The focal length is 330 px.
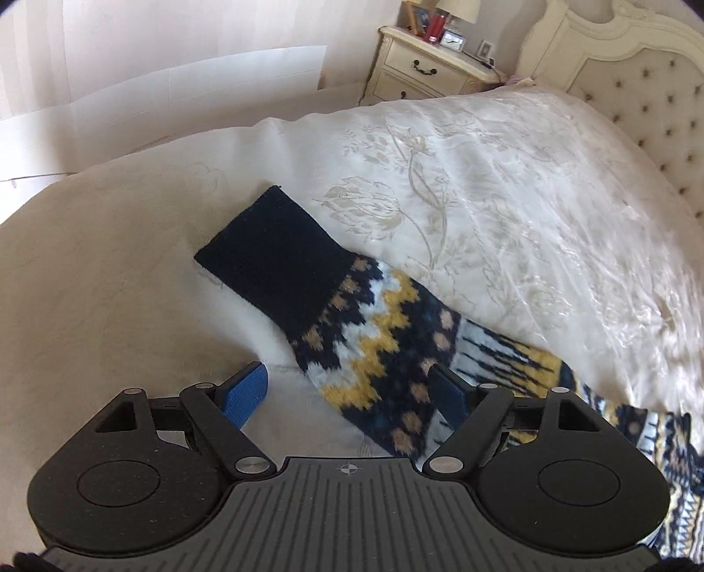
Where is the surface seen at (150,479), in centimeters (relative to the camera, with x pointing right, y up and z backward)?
(-4.0, -3.8, -4.9)

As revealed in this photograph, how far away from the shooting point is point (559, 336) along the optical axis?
0.752 feet

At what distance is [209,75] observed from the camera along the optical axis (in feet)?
2.394

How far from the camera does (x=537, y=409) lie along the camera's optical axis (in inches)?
3.29

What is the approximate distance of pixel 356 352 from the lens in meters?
0.164

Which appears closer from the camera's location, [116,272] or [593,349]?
[116,272]

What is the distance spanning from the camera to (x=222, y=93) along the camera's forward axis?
2.688 ft

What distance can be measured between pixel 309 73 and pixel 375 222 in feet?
3.758

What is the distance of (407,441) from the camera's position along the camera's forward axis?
14.8cm

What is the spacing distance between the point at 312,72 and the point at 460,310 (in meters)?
1.211

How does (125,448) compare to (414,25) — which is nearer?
(125,448)

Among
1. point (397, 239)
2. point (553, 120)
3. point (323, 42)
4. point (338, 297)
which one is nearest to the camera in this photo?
point (338, 297)

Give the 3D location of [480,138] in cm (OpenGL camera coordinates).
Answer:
(17.3, 20.5, -37.0)

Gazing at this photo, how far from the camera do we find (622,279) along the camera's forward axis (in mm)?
346

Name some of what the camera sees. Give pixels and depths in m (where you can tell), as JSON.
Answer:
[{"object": "cream nightstand", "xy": [422, 66], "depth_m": 1.106}, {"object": "navy cuff", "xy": [276, 260], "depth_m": 0.168}, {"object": "tufted headboard", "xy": [650, 88]}, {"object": "cream floral bedspread", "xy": [505, 185], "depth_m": 0.320}]

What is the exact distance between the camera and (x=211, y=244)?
6.12 inches

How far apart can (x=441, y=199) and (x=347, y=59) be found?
1.257m

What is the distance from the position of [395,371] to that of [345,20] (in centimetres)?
132.2
